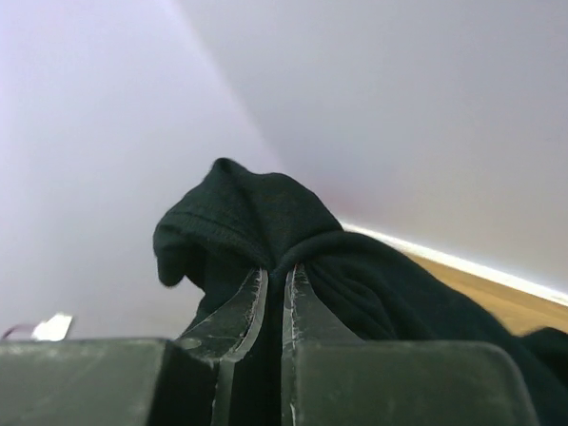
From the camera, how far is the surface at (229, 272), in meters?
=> Looks like 0.134 meters.
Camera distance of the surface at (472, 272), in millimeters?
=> 732 millimeters from the camera.
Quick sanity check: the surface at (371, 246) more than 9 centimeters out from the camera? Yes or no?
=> Yes.
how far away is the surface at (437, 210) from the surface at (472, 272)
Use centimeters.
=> 15.1 centimeters or so.
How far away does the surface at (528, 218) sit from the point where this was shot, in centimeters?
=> The camera is 56.1 centimeters from the surface at (528, 218).
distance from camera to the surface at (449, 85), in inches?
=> Close to 19.4 inches.
